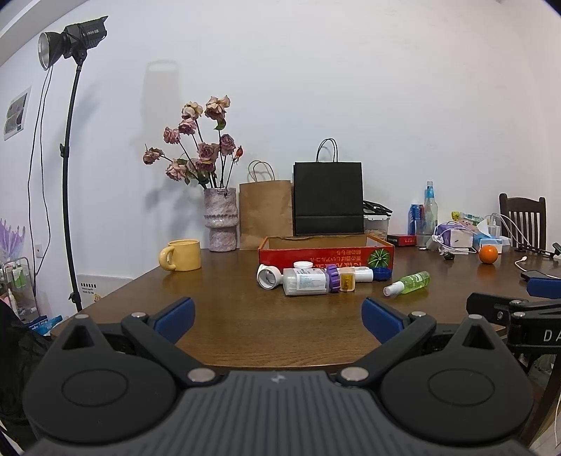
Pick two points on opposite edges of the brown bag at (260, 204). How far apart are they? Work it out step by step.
True size: about 20.8 cm
Opposite edges: (239, 205), (291, 204)
Size in the image = sqrt((291 - 239)^2 + (205 - 204)^2) = 52 px
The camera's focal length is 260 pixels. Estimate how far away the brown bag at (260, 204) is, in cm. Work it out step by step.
Distance = focal length * true size / size in the image = 260 * 20.8 / 52 = 104.0 cm
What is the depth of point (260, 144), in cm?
102.5
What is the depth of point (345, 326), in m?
0.361
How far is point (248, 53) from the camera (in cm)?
97.4
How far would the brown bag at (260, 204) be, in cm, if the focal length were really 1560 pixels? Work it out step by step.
Distance = focal length * true size / size in the image = 1560 * 20.8 / 52 = 624.0 cm
